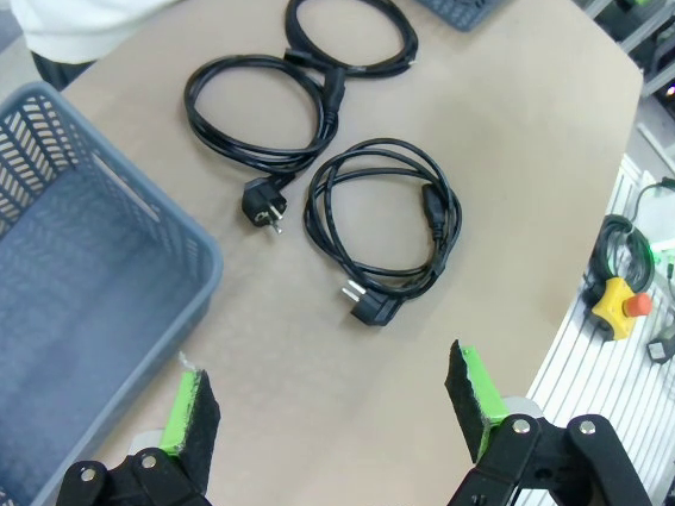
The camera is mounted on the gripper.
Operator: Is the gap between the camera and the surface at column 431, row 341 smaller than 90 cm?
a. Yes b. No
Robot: a
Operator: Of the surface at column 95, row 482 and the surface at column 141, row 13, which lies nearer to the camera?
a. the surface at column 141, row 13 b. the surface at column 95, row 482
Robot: b
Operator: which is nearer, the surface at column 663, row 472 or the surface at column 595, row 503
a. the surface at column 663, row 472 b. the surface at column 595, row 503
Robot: b
